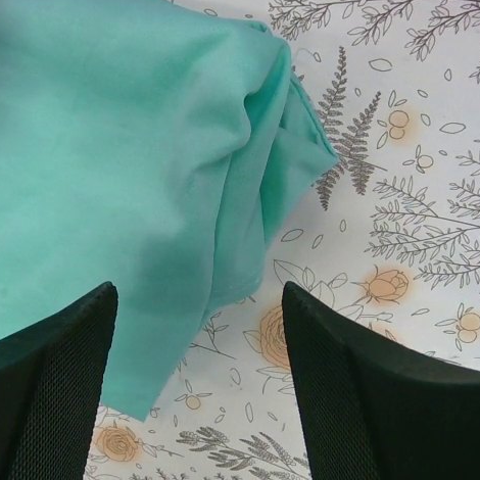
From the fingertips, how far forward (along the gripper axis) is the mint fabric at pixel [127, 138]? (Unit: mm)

It's 74 millimetres.

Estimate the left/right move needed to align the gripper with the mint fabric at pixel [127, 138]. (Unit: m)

My estimate is 0.033 metres left.

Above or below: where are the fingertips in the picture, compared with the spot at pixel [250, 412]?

The fingertips appear above the spot at pixel [250, 412] in the picture.

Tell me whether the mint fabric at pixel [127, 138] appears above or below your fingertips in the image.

The mint fabric at pixel [127, 138] appears above the fingertips in the image.

